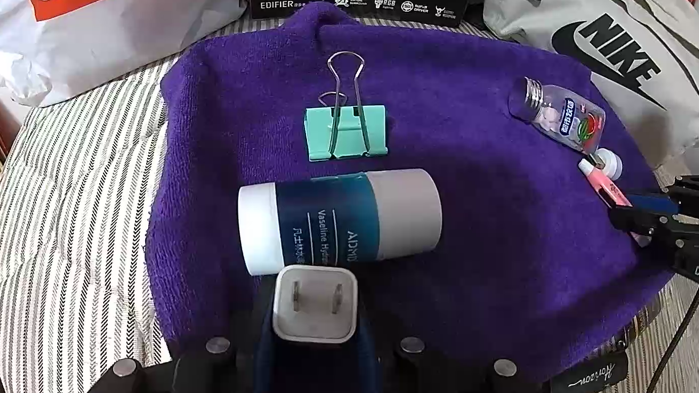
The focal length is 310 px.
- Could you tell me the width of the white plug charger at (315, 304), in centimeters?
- Somewhere near 2.7 centimeters.
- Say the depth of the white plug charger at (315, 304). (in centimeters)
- Depth: 9.7 centimeters.
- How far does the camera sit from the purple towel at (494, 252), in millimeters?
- Its depth is about 136 millimeters.
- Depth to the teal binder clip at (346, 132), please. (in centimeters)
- Approximately 15.2 centimeters.
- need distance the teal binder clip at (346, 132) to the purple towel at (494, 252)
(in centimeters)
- Somewhere around 9.7 centimeters.
